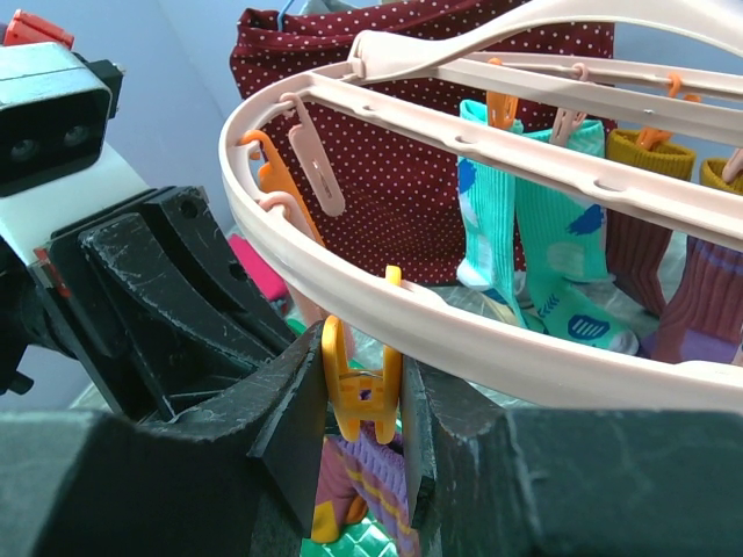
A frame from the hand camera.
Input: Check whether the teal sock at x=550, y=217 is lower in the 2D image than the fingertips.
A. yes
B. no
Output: B
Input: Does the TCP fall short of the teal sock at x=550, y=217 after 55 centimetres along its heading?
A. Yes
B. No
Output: B
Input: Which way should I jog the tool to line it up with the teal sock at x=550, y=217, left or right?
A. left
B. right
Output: B
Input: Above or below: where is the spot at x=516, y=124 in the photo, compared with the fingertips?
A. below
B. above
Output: B
